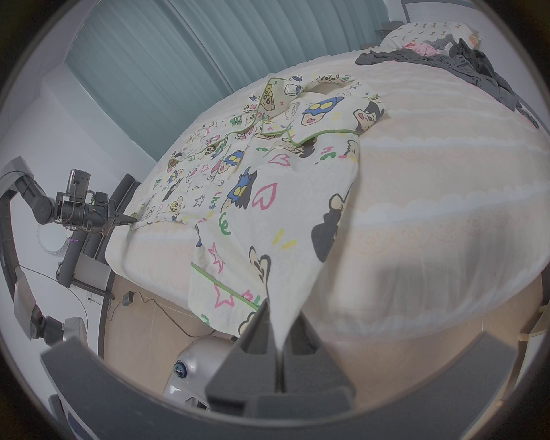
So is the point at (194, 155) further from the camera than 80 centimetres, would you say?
No
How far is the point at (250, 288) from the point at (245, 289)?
0.5 centimetres
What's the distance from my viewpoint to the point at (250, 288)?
10.2 centimetres
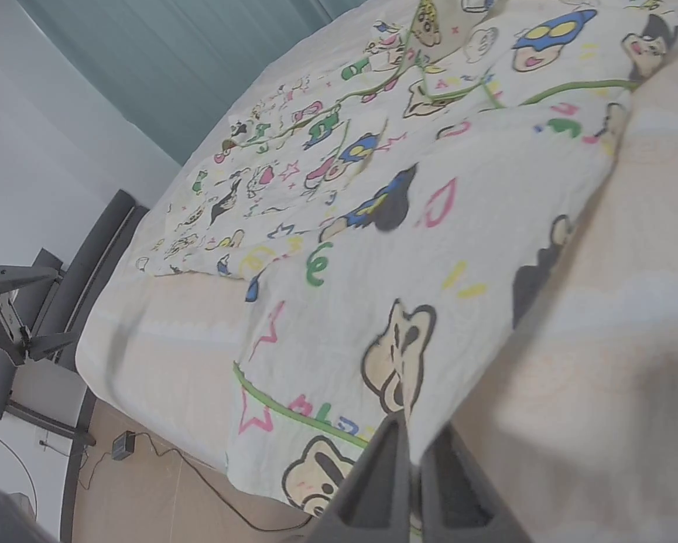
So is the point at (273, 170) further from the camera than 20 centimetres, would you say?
Yes
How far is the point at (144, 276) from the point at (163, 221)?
19.6 centimetres
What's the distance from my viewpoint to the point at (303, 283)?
13.4 centimetres
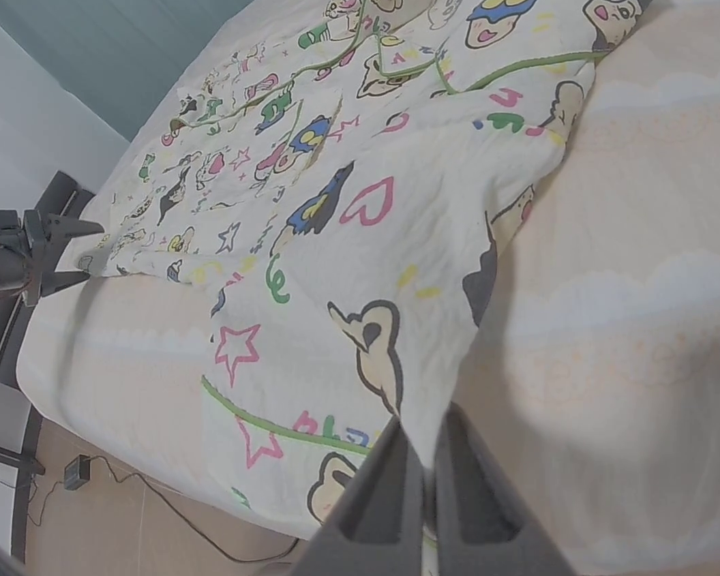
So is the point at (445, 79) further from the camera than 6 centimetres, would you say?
Yes
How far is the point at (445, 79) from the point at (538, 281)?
10.8 centimetres
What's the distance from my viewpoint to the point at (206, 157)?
31.9 centimetres
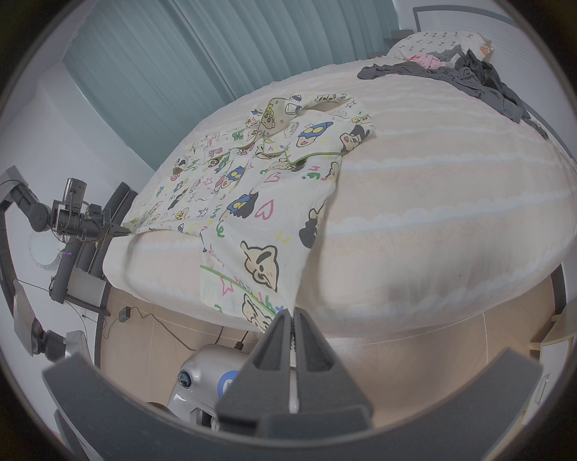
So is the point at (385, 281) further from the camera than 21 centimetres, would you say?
No
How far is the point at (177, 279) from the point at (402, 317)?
27.2 centimetres
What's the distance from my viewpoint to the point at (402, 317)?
10.0 centimetres
